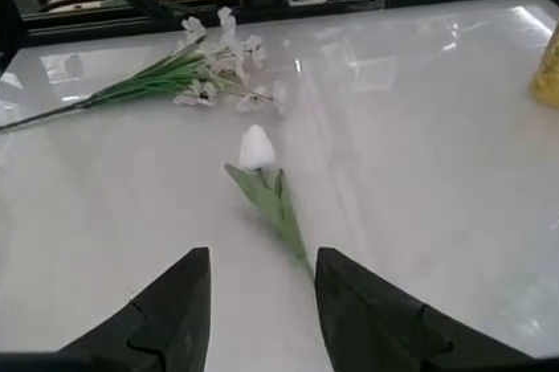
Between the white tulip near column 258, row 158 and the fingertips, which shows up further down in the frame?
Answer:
the fingertips
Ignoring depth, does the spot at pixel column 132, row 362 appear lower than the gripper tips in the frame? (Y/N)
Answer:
Y
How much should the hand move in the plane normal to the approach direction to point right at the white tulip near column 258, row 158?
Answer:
18 mm right, 42 mm down
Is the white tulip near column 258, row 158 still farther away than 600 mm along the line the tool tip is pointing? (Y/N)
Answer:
N
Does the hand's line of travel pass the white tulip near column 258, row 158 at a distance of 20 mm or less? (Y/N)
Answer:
N
